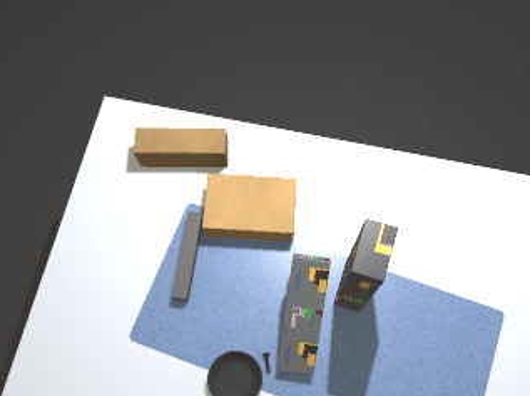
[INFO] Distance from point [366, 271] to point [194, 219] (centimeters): 34 centimetres
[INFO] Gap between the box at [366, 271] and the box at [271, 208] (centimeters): 9 centimetres
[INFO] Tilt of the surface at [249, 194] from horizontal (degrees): 0°
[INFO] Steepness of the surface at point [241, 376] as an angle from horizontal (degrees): 1°
